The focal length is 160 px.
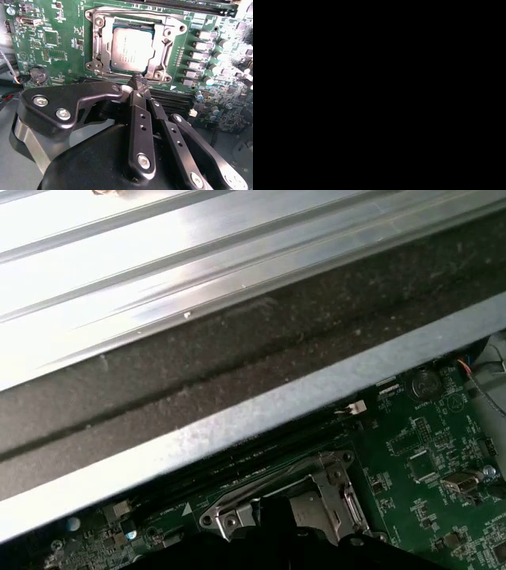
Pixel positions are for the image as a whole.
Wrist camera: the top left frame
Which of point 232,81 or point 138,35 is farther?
point 232,81

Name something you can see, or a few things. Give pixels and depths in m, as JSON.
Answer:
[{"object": "cpu cover", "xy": [166, 41], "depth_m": 0.160}]

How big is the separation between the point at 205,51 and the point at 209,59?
0.010m

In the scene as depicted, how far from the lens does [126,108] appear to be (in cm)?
10.7

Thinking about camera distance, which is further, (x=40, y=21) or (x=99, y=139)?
(x=40, y=21)

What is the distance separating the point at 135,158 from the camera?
0.063m

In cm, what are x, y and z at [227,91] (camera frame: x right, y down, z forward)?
(11.9, -0.3, 18.2)

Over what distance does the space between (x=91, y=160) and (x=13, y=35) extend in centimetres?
19.4

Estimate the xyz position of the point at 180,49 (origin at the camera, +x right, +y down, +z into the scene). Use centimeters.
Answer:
(5.7, -4.8, 16.5)

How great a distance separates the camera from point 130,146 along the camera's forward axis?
6.8 cm

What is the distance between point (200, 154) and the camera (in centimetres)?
9.5

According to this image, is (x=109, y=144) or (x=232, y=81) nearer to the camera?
(x=109, y=144)

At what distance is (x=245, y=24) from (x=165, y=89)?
0.099 meters

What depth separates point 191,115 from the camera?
0.597ft

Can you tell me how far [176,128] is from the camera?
9.8 centimetres

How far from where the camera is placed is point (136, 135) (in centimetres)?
7.4

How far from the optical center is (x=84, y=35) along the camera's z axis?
171 mm

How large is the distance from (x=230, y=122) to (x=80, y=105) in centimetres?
20.3
